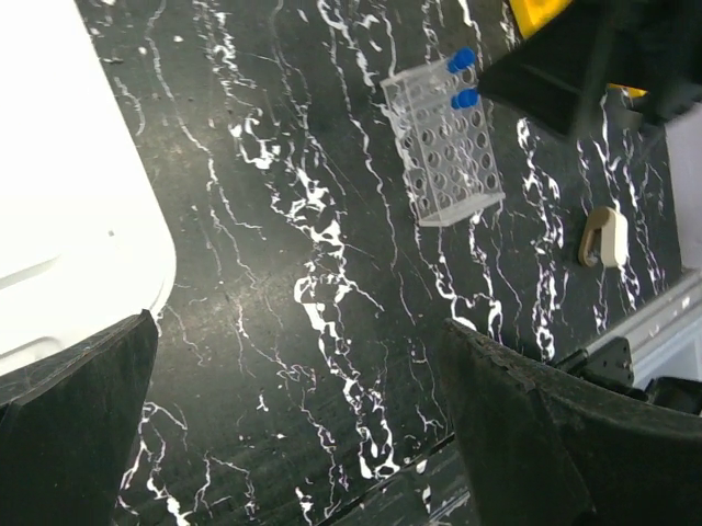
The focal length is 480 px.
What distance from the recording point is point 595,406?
8.3 centimetres

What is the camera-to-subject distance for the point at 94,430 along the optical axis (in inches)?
4.00

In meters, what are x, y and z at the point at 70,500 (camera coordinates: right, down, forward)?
(-0.057, 0.049, 0.090)

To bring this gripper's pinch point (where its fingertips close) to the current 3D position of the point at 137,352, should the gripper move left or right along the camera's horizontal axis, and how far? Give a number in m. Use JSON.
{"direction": "left", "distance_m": 0.042}

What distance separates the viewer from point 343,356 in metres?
0.416

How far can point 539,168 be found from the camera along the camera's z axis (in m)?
0.522

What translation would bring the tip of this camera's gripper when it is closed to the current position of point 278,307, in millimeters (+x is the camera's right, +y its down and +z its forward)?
(-41, 17, 231)

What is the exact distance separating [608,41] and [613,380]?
1.665 ft

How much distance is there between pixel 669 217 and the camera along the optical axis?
25.95 inches

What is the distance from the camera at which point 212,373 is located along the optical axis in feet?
1.164

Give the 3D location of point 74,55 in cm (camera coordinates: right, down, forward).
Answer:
(-10.3, -7.7, 16.5)

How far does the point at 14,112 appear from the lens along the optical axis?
15.5 cm

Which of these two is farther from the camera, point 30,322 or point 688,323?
point 688,323

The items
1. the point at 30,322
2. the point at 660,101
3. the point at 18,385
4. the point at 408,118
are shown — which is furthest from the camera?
the point at 408,118

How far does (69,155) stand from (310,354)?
0.887ft

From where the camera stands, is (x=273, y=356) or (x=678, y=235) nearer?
(x=273, y=356)

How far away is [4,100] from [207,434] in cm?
28.0

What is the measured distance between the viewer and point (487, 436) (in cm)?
11.3

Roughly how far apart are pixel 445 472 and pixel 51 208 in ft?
1.489

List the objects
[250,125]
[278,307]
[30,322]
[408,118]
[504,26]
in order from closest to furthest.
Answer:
1. [30,322]
2. [250,125]
3. [278,307]
4. [408,118]
5. [504,26]

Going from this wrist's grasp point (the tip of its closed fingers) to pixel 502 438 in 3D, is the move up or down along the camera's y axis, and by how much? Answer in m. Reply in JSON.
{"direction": "down", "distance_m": 0.019}

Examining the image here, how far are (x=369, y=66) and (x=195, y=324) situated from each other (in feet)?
0.841

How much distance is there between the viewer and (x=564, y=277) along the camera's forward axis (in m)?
0.560

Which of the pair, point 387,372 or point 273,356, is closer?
point 273,356

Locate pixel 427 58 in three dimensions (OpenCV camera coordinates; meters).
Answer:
(0.067, -0.183, 0.435)

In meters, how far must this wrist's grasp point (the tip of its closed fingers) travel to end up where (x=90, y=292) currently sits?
0.086

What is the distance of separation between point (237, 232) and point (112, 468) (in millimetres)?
257
